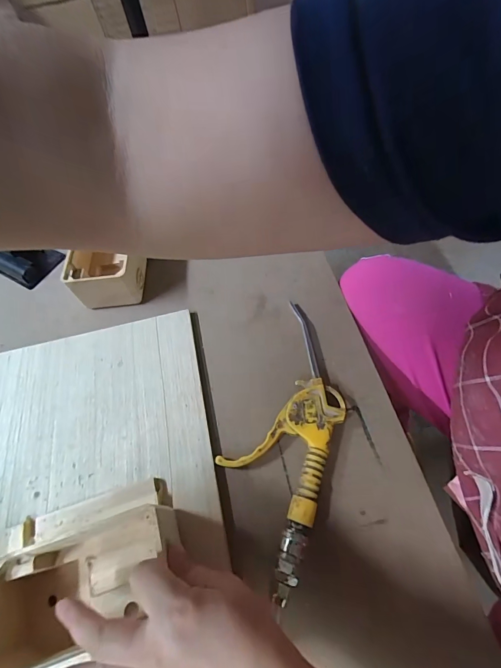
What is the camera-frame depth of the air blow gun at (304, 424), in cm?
31.4
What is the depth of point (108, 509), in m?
0.285
